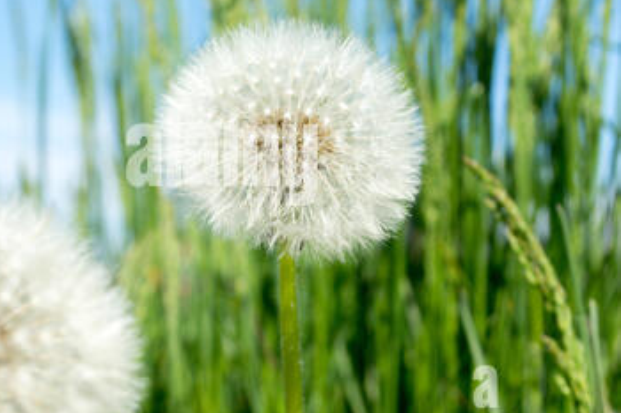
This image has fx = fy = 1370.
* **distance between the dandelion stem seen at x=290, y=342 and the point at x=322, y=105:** 4.3 cm
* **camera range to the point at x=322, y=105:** 23.8 cm
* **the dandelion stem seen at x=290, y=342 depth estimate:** 22.5 cm
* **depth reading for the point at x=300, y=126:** 23.9 cm
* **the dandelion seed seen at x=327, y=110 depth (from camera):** 23.7 cm
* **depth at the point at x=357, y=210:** 23.5 cm
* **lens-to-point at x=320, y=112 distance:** 23.7 cm
